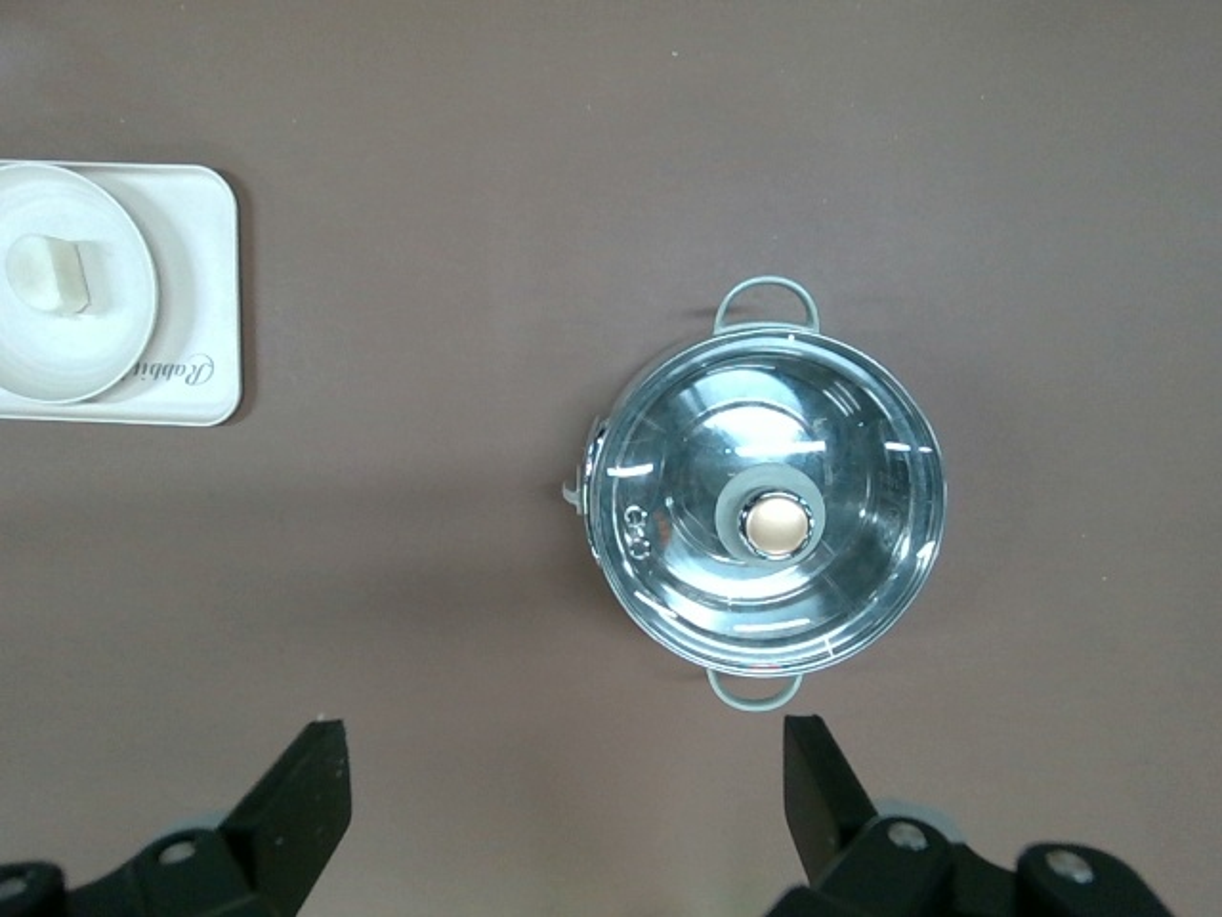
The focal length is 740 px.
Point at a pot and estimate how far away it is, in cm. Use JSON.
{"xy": [757, 491], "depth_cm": 46.7}
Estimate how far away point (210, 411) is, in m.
0.650
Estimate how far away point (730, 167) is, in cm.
60.5
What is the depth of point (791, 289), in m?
0.560
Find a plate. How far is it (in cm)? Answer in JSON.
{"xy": [58, 358], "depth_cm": 65.0}
